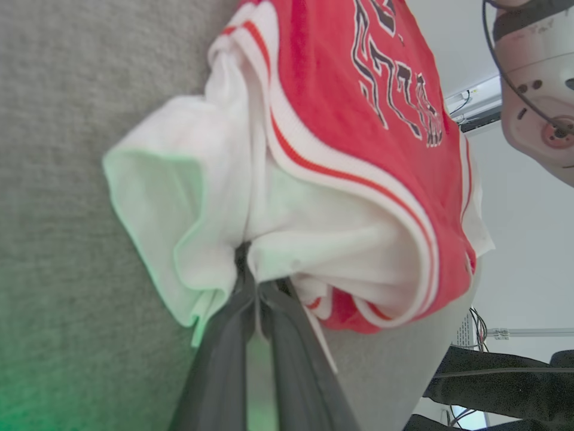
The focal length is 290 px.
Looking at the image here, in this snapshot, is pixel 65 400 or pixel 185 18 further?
pixel 185 18

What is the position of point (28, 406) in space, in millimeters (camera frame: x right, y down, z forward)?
(-49, 37, 50)

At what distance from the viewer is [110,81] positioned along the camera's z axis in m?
0.06

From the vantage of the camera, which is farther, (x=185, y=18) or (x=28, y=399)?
(x=185, y=18)

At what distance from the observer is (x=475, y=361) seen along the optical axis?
2.911 feet

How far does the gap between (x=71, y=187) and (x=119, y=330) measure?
33 mm

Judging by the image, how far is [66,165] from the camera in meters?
0.06

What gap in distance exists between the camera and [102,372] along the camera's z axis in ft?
0.20

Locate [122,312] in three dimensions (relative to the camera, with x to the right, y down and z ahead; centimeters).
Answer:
(-3.7, 2.2, 6.3)

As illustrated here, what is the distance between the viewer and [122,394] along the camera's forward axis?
63mm

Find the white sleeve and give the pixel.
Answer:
(198, 197)

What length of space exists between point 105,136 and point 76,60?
0.02 m

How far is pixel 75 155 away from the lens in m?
0.06

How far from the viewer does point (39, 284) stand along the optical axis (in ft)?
0.17

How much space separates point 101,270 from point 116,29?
0.188 ft

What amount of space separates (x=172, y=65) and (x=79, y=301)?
0.06m

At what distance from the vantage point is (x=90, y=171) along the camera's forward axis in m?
0.06

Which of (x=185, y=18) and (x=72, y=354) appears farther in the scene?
(x=185, y=18)
